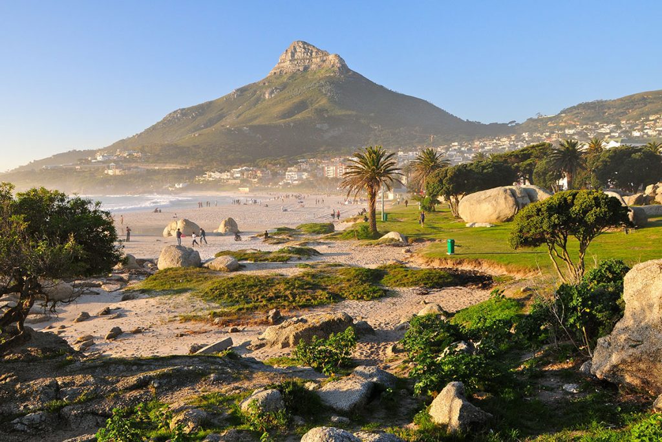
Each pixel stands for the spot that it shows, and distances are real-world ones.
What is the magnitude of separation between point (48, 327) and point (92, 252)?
1038 centimetres

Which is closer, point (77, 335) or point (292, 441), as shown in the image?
point (292, 441)

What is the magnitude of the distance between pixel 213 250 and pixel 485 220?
30.1m

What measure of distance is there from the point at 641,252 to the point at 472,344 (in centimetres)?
1616

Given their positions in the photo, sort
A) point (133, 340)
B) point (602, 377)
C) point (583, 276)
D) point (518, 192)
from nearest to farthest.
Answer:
1. point (602, 377)
2. point (583, 276)
3. point (133, 340)
4. point (518, 192)

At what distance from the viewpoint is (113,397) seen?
31.8 feet

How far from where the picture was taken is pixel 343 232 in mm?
50594

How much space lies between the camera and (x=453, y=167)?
55.9m

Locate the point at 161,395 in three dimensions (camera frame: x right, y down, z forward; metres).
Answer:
(-4.18, 4.30, 9.94)

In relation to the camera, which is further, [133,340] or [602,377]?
[133,340]

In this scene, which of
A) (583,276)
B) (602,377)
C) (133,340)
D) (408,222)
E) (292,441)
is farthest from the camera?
(408,222)

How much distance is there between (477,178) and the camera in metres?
53.3

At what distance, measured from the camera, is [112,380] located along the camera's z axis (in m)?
10.4

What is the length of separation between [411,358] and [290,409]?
451cm

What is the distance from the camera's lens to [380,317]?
20.0m

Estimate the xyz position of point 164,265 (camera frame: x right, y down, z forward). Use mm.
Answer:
(-13841, 3709, 33438)

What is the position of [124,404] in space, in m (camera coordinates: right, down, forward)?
(-4.85, 4.29, 9.44)

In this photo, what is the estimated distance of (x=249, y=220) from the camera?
79188mm

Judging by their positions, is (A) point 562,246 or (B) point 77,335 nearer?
(A) point 562,246

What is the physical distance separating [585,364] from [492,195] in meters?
36.9

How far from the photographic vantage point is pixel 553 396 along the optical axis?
9.45 meters

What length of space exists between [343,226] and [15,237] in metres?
54.9

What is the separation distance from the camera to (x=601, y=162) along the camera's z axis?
211ft
